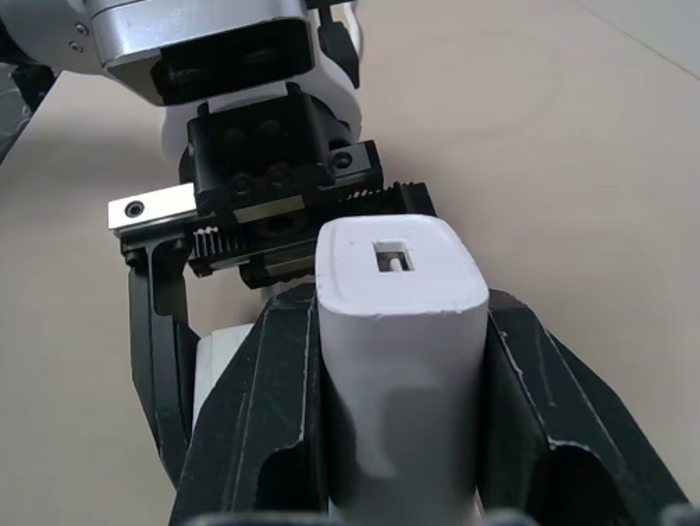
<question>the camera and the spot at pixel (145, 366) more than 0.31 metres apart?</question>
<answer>No.</answer>
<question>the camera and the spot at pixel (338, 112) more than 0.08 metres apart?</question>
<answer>Yes.</answer>
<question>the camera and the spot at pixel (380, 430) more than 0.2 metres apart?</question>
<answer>No.</answer>
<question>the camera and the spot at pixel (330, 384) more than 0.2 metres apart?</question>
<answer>No.</answer>
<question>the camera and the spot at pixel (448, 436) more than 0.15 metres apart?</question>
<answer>No.</answer>
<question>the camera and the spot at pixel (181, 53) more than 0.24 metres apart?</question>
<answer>No.</answer>
